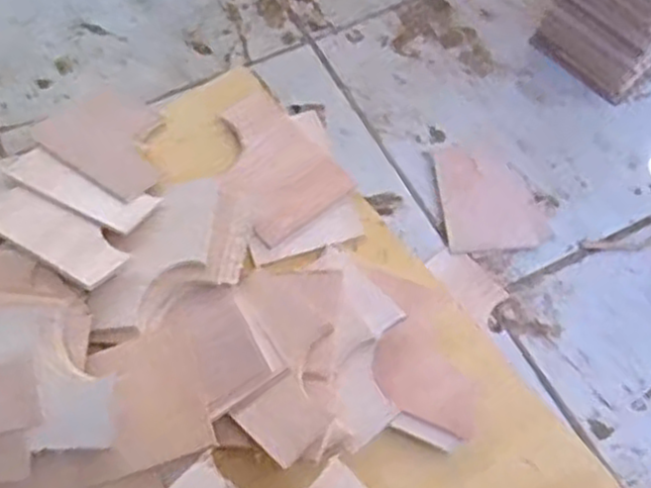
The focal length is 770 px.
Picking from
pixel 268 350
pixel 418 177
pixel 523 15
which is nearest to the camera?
pixel 268 350

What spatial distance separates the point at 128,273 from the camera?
0.432 m

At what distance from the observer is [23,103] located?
0.684m

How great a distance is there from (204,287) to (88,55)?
0.379m

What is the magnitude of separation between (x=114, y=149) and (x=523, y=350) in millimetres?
336

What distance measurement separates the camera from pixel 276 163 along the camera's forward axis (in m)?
0.482

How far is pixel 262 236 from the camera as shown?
462 millimetres

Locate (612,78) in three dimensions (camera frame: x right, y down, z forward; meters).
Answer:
(0.248, -0.143, 0.674)

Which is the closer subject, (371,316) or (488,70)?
(371,316)

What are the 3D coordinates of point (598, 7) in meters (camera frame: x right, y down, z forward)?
(0.224, -0.195, 0.638)

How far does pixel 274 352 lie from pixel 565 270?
307mm

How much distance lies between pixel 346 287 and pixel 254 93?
16.9 cm

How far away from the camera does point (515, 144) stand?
67.2 centimetres

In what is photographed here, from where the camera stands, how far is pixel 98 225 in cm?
45.0

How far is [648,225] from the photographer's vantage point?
2.069 feet

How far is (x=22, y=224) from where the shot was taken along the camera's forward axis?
0.445 m

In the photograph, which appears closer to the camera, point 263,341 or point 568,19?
point 263,341

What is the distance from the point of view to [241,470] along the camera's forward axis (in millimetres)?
377

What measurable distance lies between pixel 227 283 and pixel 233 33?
37.0cm

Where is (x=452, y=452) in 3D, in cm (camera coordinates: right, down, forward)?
(6.6, 10.9, 40.7)

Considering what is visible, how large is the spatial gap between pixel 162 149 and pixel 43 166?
77 mm

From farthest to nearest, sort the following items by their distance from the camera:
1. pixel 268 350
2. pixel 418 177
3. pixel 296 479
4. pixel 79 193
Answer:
pixel 418 177, pixel 79 193, pixel 268 350, pixel 296 479

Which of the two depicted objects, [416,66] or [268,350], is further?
[416,66]
